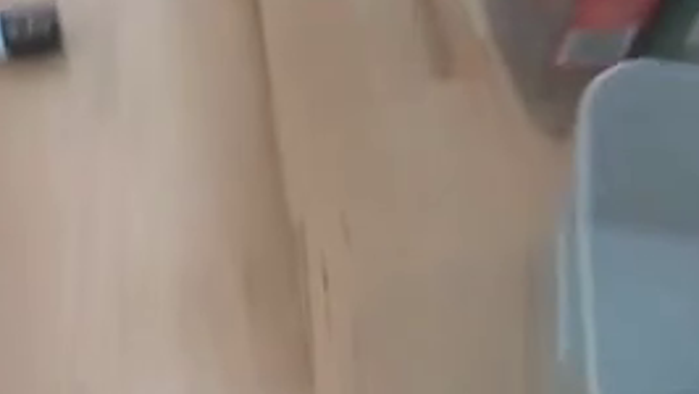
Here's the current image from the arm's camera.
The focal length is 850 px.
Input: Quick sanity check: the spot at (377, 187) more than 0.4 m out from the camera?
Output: nope
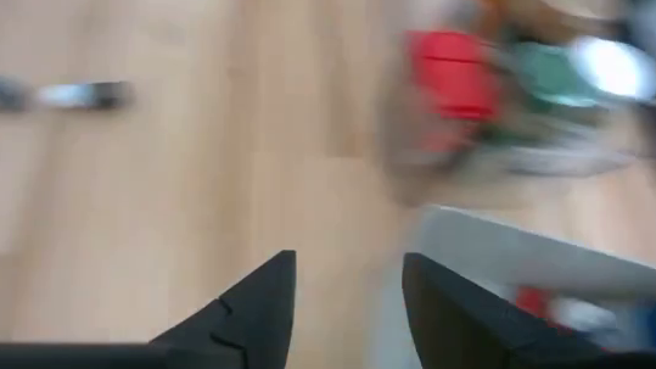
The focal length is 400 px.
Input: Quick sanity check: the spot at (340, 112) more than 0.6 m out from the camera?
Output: nope
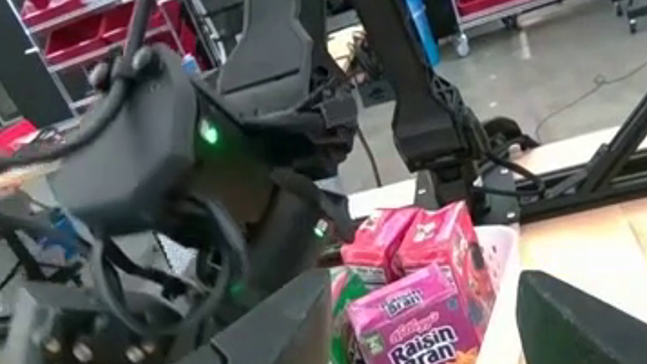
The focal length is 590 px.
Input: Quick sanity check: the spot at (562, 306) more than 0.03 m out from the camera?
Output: yep
